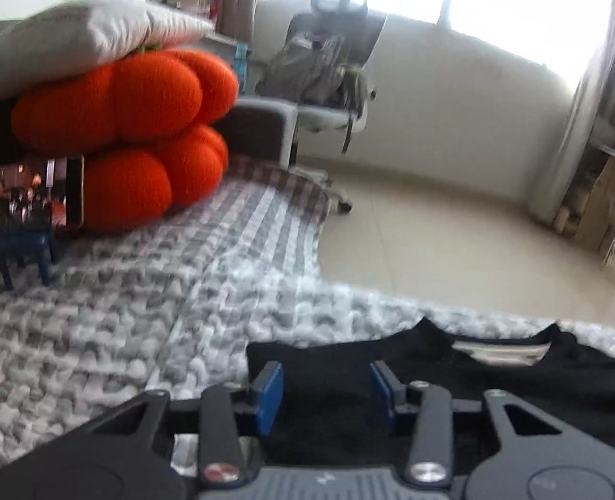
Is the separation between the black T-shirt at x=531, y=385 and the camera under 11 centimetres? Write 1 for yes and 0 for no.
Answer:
0
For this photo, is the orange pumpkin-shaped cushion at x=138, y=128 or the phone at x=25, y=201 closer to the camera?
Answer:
the phone
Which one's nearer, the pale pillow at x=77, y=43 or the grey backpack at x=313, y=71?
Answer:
the pale pillow
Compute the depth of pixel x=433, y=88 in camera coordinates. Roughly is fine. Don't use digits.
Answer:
one hundred ninety-one centimetres
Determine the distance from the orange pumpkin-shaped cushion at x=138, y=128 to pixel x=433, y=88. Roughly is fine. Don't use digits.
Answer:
one hundred ninety-nine centimetres
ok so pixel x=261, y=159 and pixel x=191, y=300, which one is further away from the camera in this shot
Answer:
pixel x=261, y=159
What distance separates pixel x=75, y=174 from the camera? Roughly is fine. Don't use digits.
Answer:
thirty-one centimetres
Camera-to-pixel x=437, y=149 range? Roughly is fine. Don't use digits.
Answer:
two hundred eight centimetres
